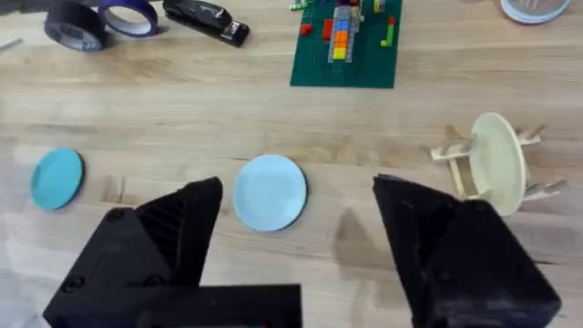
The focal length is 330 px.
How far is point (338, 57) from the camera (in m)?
0.449
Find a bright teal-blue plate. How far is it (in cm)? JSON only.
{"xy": [56, 178], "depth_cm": 61.2}
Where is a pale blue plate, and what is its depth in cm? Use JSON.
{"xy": [270, 190], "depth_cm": 49.3}
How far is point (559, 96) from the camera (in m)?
0.428
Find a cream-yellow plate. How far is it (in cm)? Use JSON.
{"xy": [500, 163], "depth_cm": 35.8}
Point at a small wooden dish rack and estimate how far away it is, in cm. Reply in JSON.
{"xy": [460, 159], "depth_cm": 43.6}
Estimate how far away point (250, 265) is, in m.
0.477
